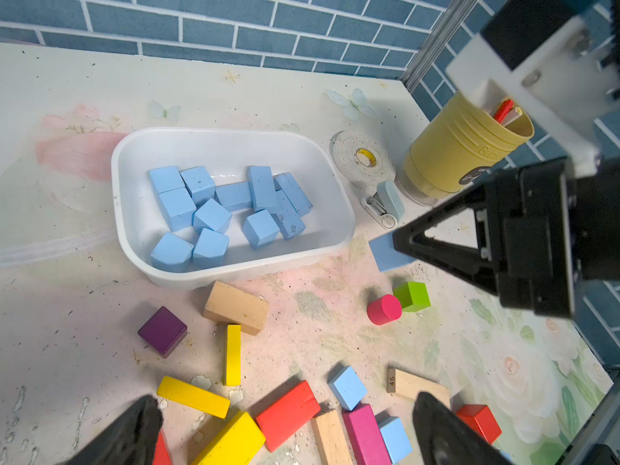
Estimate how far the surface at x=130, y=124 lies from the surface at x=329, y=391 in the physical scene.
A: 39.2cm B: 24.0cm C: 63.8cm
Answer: A
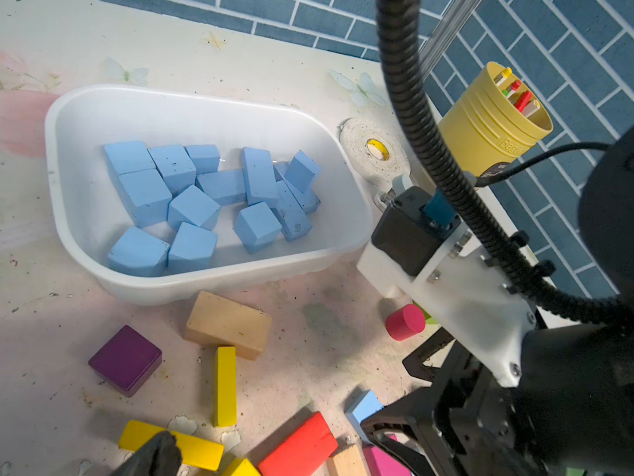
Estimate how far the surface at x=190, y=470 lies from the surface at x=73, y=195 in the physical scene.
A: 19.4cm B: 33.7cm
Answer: A
